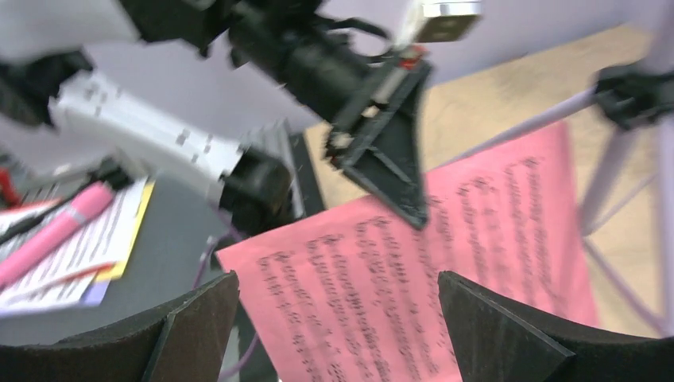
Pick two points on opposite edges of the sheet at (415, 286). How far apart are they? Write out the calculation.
Real span ≈ 27.8 cm
Edges: (264, 343), (576, 226)
Apparent span = √((576 - 264)² + (343 - 226)²) = 333 px
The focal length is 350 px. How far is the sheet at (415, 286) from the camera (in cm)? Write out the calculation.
Distance = focal length · real span / apparent span = 350 · 27.8 / 333 = 29.2 cm
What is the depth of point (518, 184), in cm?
27.5
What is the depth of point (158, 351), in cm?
8.1
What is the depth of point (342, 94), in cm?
24.7
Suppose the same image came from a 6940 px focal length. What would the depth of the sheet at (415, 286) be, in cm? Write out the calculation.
Distance = focal length · real span / apparent span = 6940 · 27.8 / 333 = 579.4 cm
